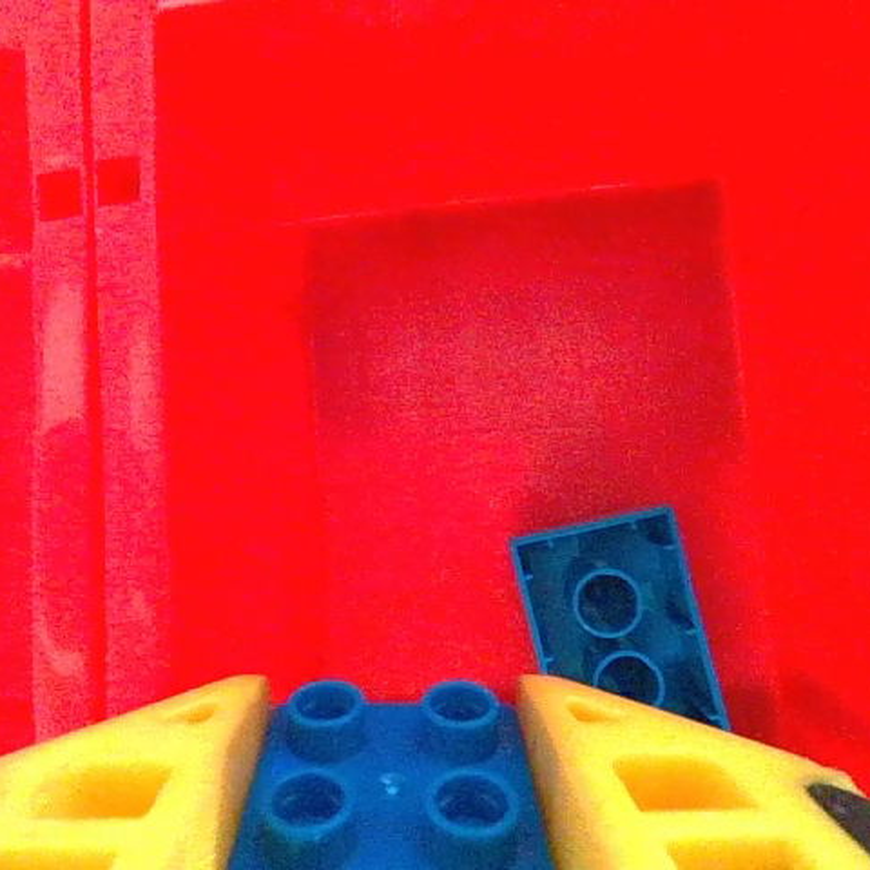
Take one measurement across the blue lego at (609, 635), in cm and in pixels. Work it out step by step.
Real size ≈ 3.1 cm
Endpoints: (537, 654), (698, 613)
Apparent size = √((698 - 537)² + (654 - 613)²) = 166 px
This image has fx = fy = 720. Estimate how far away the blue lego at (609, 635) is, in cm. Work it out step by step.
Distance = focal length × real size / apparent size = 720 × 3.1 / 166 = 13.4 cm
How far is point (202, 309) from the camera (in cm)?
11.2
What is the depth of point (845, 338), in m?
0.112
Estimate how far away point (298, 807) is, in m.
0.077
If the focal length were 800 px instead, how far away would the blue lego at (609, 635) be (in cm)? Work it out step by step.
Distance = focal length × real size / apparent size = 800 × 3.1 / 166 = 14.9 cm
